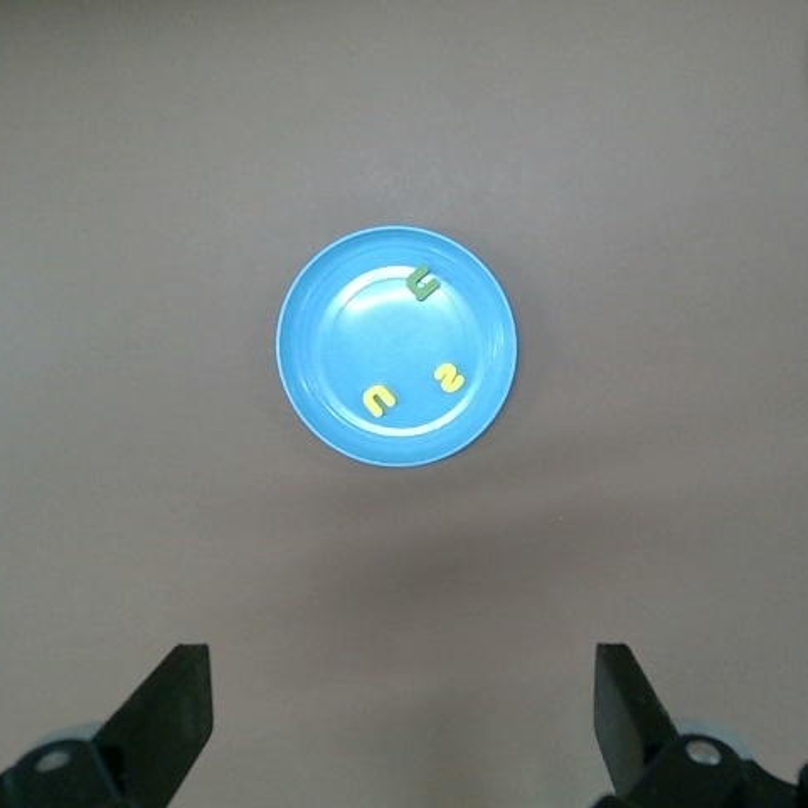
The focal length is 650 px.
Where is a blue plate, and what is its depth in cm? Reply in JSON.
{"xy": [398, 327], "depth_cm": 55.0}
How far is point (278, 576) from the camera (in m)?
0.586
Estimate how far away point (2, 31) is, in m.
0.525
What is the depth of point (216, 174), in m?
0.539
